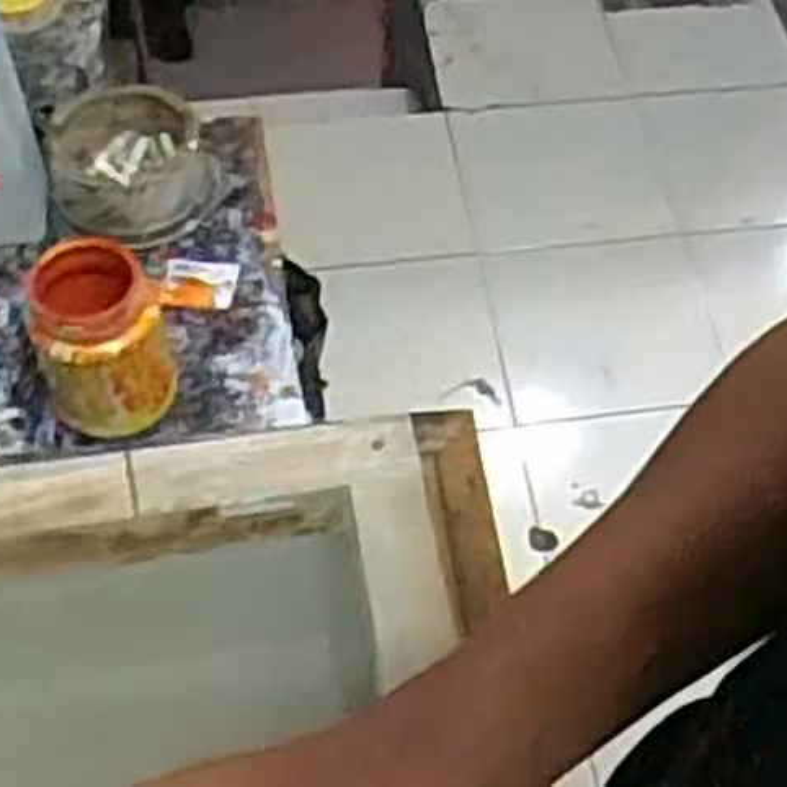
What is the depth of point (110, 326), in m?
0.664
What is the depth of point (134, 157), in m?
0.787
